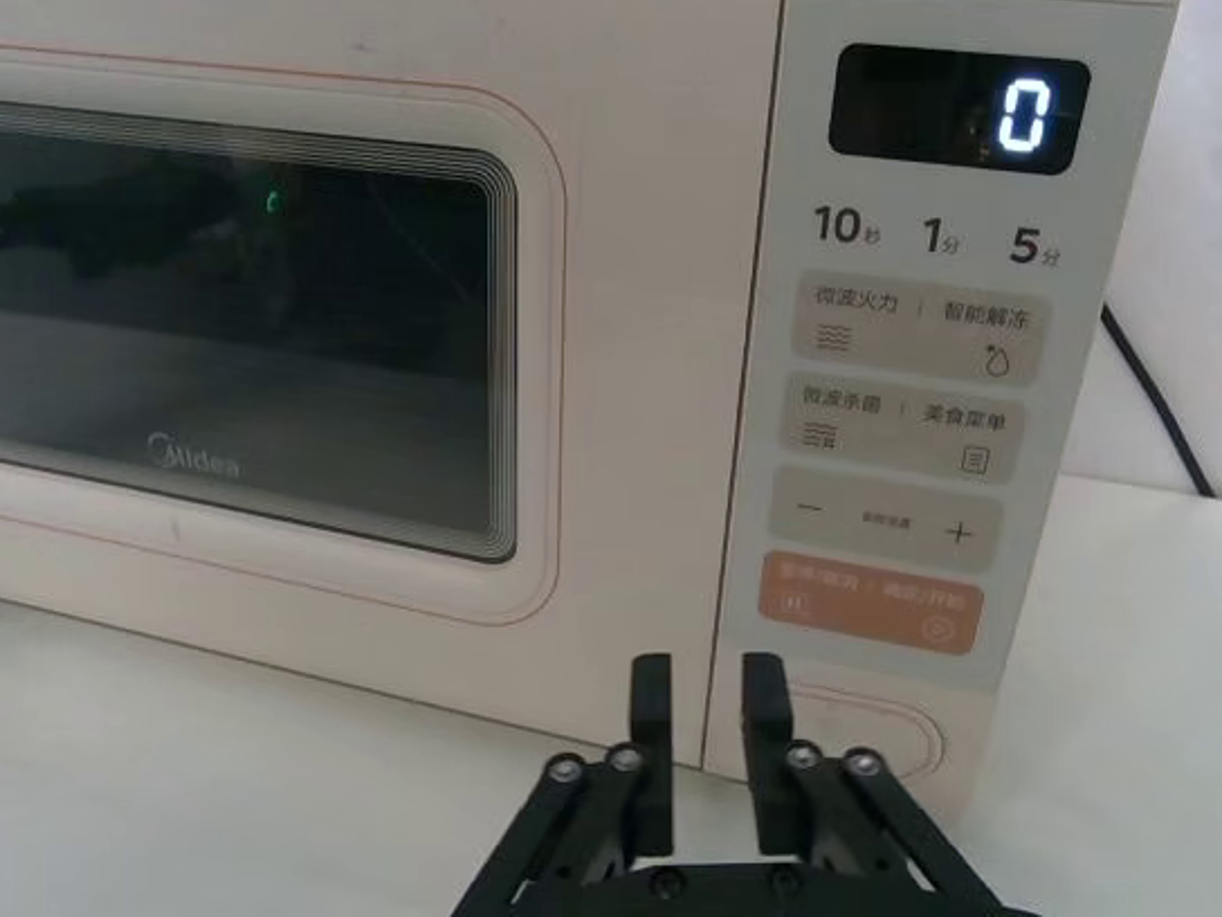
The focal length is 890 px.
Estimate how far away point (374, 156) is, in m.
0.23
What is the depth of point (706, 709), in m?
0.27
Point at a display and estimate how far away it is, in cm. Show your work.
Position in the image: (976, 109)
Edge pixels: (835, 97), (1081, 119)
Size in pixels = √((1081 − 835)² + (119 − 97)²) = 247 px
True size ≈ 5.2 cm
Depth = focal length × true size ÷ size in pixels = 890 × 5.2 ÷ 247 = 18.7 cm
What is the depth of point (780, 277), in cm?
21.5
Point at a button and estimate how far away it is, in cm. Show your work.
Position in the image: (913, 327)
Edge pixels: (795, 310), (1040, 343)
Size in pixels = √((1040 − 795)² + (343 − 310)²) = 247 px
True size ≈ 5.7 cm
Depth = focal length × true size ÷ size in pixels = 890 × 5.7 ÷ 247 = 20.5 cm
